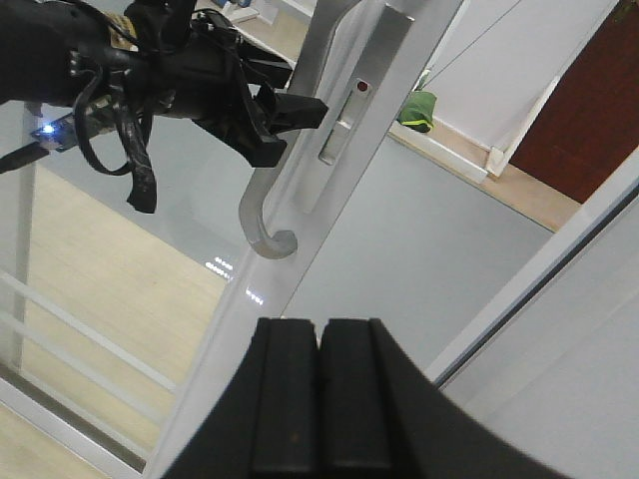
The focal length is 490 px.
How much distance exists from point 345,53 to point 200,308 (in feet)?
3.60

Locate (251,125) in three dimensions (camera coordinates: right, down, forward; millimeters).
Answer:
(-50, -71, 354)

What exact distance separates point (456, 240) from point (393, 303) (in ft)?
2.10

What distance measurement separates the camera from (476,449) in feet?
0.23

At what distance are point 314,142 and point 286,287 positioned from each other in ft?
0.62

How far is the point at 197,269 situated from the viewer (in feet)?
4.86

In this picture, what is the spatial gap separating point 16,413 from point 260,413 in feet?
3.60

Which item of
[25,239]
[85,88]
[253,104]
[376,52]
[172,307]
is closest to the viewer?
[85,88]

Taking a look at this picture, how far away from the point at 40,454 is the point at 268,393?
3.531 feet

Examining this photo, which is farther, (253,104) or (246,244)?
(246,244)

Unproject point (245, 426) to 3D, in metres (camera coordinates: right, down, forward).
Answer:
(-0.012, 0.032, 0.078)

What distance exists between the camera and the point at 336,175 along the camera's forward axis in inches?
18.92

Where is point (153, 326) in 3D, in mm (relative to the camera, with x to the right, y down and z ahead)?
(-419, 256, 1244)

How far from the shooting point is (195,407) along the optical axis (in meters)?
0.76

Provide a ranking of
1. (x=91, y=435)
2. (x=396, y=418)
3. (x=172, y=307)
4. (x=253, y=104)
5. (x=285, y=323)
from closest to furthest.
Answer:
(x=396, y=418), (x=285, y=323), (x=253, y=104), (x=91, y=435), (x=172, y=307)

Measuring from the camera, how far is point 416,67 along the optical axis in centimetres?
40.3

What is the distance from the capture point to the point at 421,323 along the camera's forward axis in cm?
173.4

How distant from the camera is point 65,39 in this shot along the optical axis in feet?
0.88

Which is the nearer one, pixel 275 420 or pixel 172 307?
pixel 275 420

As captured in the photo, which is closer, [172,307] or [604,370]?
[604,370]

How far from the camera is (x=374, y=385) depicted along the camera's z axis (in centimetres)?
9.1

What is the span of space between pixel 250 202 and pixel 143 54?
7.31 inches

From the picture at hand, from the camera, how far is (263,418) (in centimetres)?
8.1
